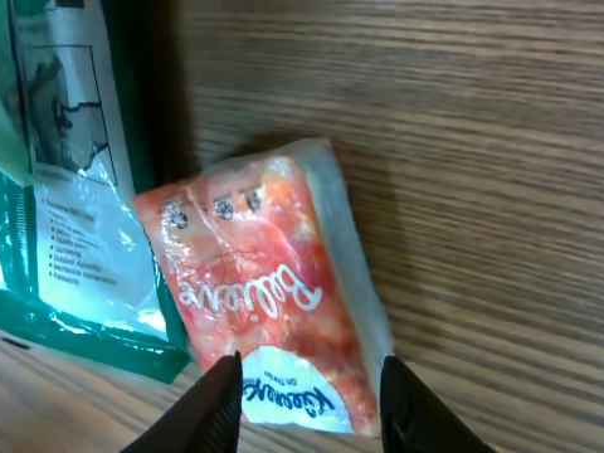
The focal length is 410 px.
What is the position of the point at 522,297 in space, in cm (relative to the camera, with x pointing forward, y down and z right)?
(10.0, 1.8, 5.5)

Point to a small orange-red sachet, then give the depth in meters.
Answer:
[259, 296], 0.100 meters

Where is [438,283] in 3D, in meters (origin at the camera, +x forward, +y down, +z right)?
(0.108, 0.015, 0.037)

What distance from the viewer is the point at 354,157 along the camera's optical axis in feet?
0.351

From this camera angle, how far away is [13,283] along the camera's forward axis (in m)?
0.168

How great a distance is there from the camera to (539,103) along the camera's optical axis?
3.37 inches

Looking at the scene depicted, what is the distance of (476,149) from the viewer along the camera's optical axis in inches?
3.69

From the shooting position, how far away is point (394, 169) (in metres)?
0.103

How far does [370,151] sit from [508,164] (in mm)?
33

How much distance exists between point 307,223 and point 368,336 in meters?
0.032

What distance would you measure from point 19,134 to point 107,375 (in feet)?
0.382

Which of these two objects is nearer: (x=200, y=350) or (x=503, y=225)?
(x=503, y=225)

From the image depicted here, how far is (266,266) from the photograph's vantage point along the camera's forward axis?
9.6 centimetres

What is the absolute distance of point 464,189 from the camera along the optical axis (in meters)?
0.098

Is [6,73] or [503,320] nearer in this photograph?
[503,320]

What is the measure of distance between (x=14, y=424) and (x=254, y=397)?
0.229 metres

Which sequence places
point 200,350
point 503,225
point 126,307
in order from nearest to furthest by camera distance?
point 503,225 < point 200,350 < point 126,307

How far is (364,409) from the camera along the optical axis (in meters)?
0.097
